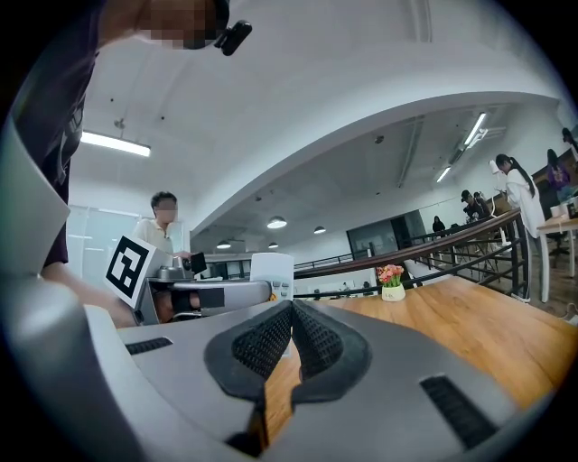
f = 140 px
Prompt: Depth of the remote @ (271, 273) from the viewer (meters)?
Response: Around 0.18 m

Prompt: How far away does the spot at (290, 153) sit from the point where this was shot (meters)?
Response: Around 1.48 m

Prompt: Camera-to-spot at (381, 263) range (meters)?
Response: Around 0.91 m

Prompt: Looking at this photo, what's the depth of the spot at (334, 251) (meters)?
Response: Around 6.85 m

Prompt: Work out whether the spot at (175, 250) or the spot at (214, 231) is the more distant one.
Response: The spot at (214, 231)

